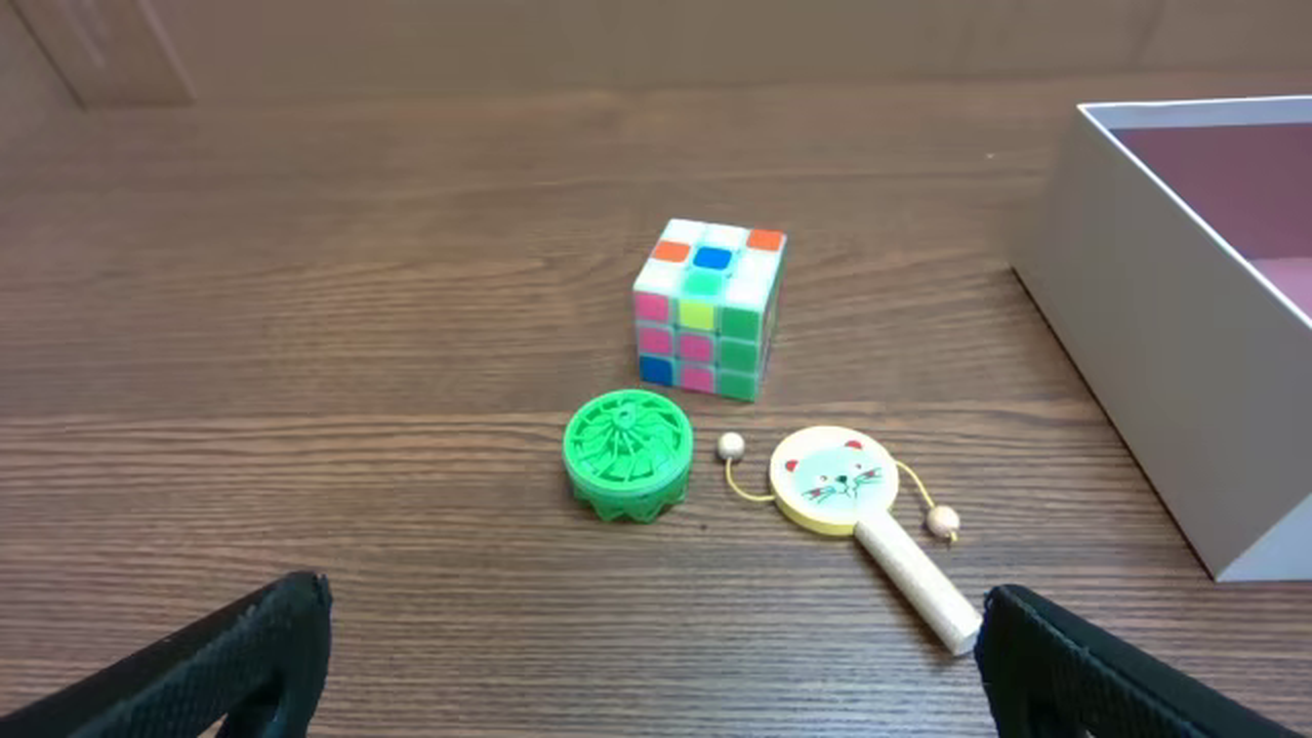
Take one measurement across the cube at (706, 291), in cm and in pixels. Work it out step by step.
True size ≈ 7.6 cm
Edge pixels: (691, 388), (717, 224)
Size in the image = √((717 - 691)² + (388 - 224)²) = 166 px
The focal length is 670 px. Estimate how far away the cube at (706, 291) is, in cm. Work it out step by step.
Distance from the camera = focal length · true size / size in the image = 670 · 7.6 / 166 = 30.7 cm
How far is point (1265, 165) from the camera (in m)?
0.324
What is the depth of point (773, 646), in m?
0.226
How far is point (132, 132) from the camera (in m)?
0.550
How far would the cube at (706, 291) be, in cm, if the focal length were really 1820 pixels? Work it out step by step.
Distance from the camera = focal length · true size / size in the image = 1820 · 7.6 / 166 = 83.3 cm
